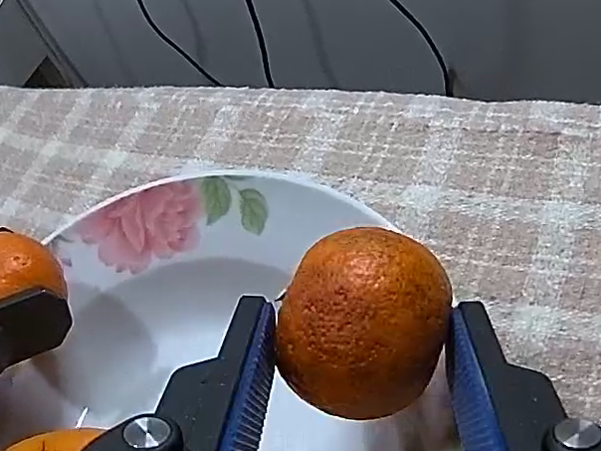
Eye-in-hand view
Query: Trading the positions of the stemmed tangerine at <7, 281> and the darker tangerine at <365, 336>, which of them, the stemmed tangerine at <7, 281> or the darker tangerine at <365, 336>, moves to the right?
A: the stemmed tangerine
B: the darker tangerine
Result: A
Query: To pass between the stemmed tangerine at <7, 281> and the darker tangerine at <365, 336> without going around either, which side of the darker tangerine at <365, 336> should the fingers skim past, left or right?
A: right
B: left
Result: B
